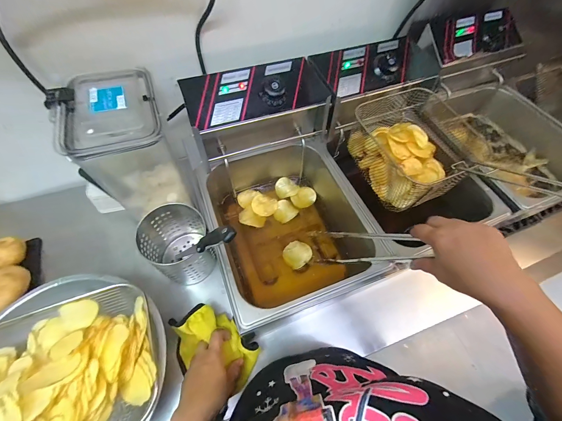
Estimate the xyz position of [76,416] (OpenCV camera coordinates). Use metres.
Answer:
(-0.274, 0.276, 0.339)

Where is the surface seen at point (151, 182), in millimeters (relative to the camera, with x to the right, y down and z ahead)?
(-299, -64, 583)

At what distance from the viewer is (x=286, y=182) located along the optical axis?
59.3cm

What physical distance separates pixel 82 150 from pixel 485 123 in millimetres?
880

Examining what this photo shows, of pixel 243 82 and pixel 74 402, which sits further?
pixel 243 82

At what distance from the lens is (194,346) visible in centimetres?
44.6

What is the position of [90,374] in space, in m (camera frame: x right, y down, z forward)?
(-0.265, 0.228, 0.353)

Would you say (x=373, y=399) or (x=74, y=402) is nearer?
(x=373, y=399)

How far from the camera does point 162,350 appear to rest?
395mm

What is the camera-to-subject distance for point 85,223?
0.847 meters

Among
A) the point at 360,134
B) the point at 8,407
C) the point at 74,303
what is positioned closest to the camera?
the point at 8,407

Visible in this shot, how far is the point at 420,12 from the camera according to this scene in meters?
0.524

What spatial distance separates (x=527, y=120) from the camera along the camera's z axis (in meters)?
0.691

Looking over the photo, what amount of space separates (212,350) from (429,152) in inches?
20.73

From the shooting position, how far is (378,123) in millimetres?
544

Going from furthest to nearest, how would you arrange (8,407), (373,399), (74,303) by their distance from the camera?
(74,303) > (8,407) > (373,399)

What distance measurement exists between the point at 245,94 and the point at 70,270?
30.17 inches

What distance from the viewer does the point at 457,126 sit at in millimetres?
663

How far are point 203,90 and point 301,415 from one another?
479mm

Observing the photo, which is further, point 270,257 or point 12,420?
point 270,257

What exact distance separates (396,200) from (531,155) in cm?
41.1

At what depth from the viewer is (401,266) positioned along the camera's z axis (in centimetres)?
41.6

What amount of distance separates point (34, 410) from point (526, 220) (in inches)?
39.40
